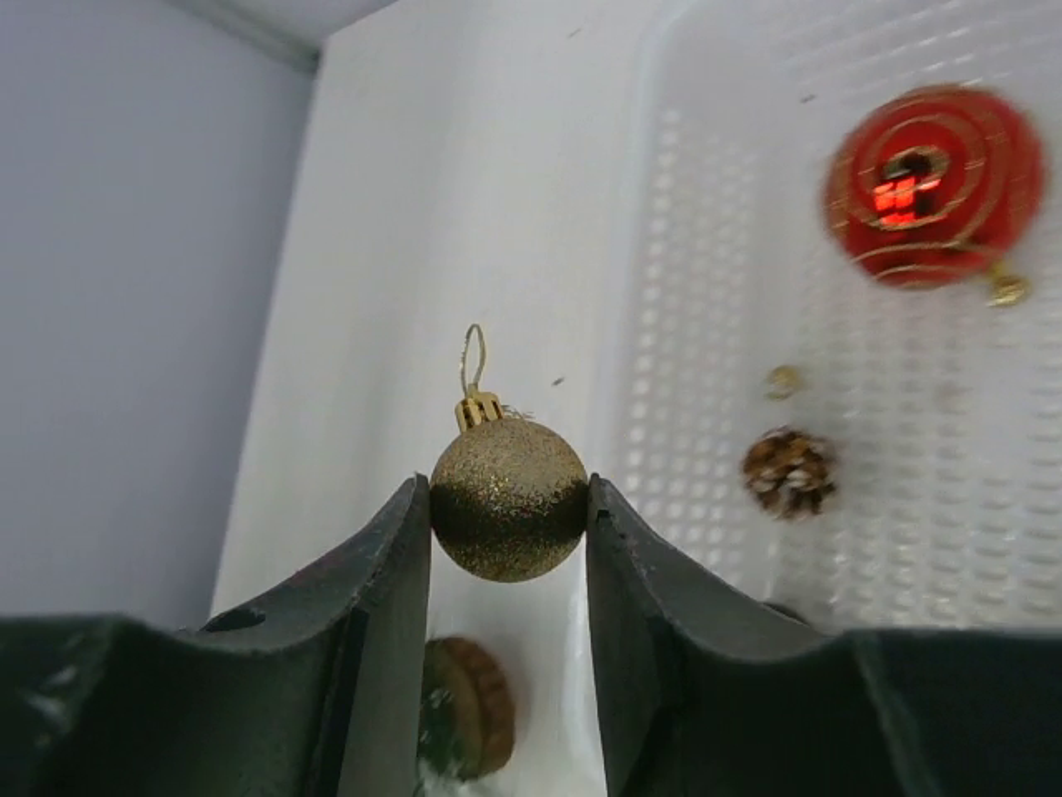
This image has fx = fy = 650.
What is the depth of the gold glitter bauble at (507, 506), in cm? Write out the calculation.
Actual span ≈ 3.6 cm
Endpoints: (503, 582), (513, 419)
Span in pixels = √((513 - 503)² + (582 - 419)²) = 163 px
Distance = focal length · actual span / span in pixels = 650 · 3.6 / 163 = 14.4 cm
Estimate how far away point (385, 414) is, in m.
0.563
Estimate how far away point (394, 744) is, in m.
0.092
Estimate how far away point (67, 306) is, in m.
0.666
